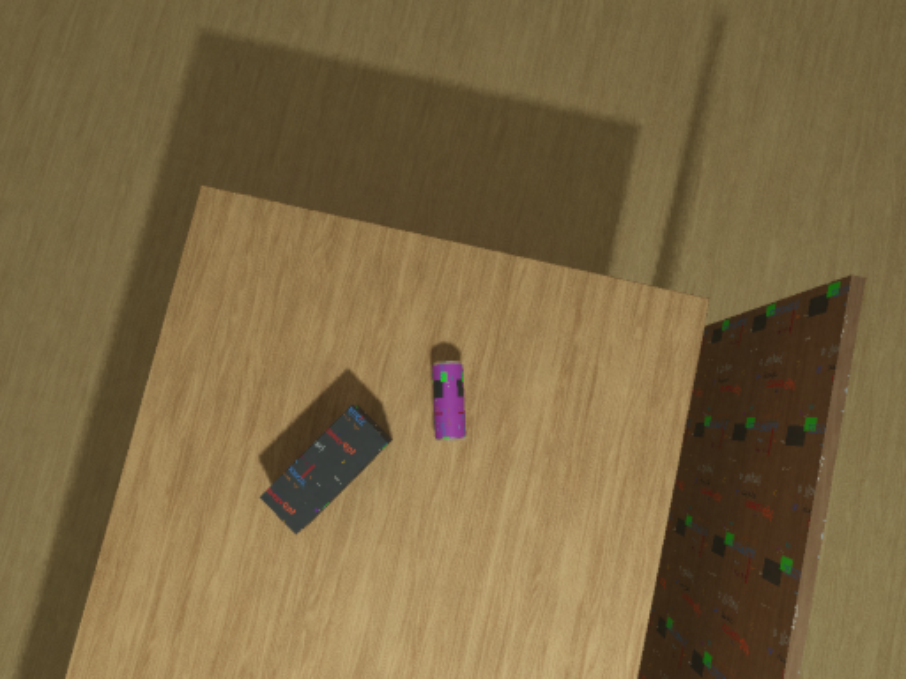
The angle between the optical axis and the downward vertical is 6°.
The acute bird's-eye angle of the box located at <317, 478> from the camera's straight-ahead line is 44°.
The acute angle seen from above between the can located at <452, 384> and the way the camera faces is 3°.
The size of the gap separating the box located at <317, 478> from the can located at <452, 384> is 2.9 in.
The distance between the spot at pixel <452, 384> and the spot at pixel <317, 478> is 10.5 in.
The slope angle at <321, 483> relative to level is 0°.
